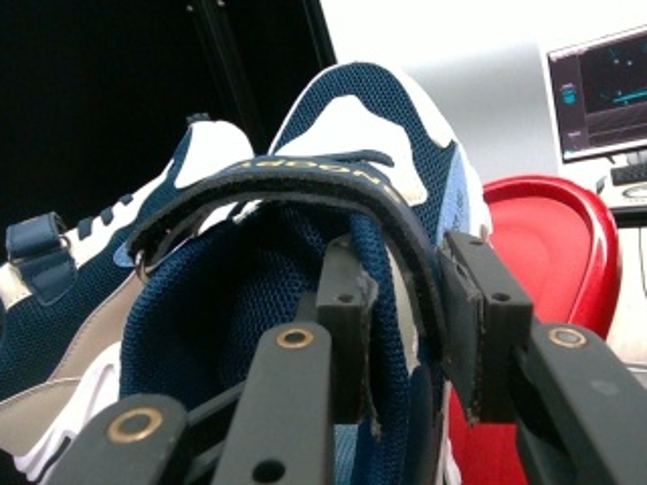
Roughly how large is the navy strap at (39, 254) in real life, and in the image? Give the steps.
Real size ≈ 4.2 cm
Opposite edges: (30, 221), (53, 302)
Size in the image = sqrt((53 - 30)^2 + (302 - 221)^2) = 84 px
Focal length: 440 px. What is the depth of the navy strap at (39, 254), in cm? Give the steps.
Depth = focal length * real size / size in the image = 440 * 4.2 / 84 = 22.0 cm
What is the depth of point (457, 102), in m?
1.539
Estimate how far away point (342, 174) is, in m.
0.088
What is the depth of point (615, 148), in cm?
139.3
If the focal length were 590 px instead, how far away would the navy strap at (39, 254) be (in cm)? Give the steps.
Depth = focal length * real size / size in the image = 590 * 4.2 / 84 = 29.5 cm
